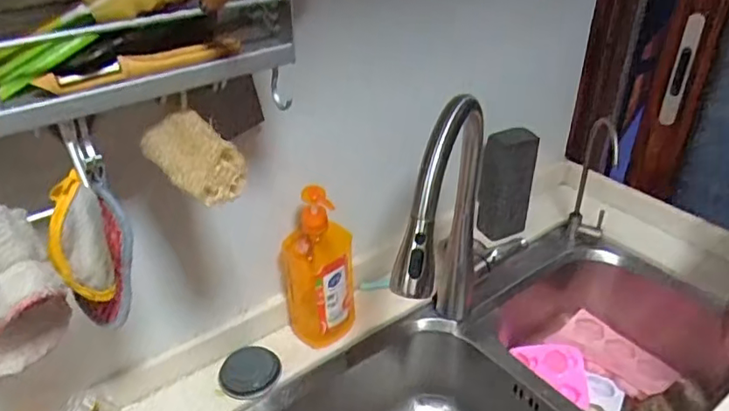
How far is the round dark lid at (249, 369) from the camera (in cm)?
80.2
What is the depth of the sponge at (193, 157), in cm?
51.2
